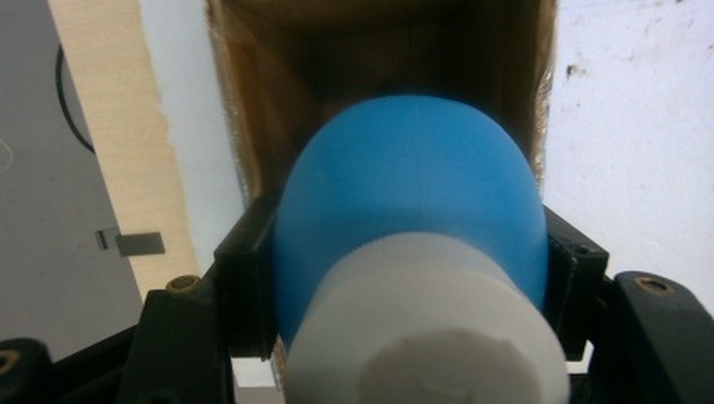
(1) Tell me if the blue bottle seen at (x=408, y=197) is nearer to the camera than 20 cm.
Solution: Yes
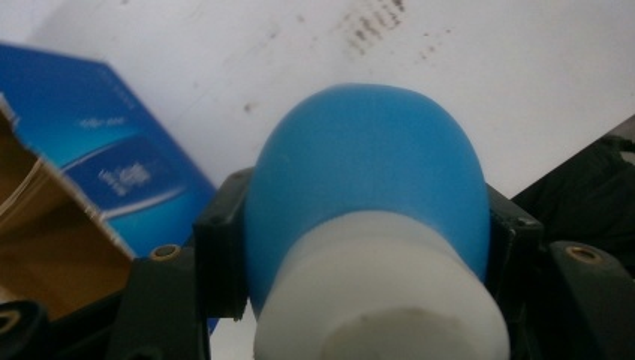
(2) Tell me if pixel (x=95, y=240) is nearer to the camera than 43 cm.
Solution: Yes
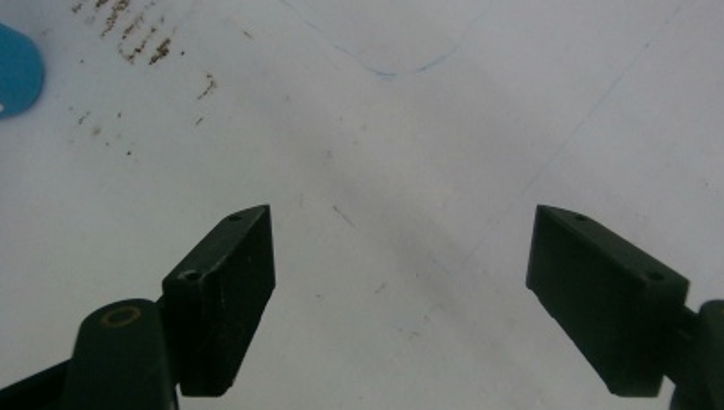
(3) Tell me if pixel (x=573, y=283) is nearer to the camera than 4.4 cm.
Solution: No
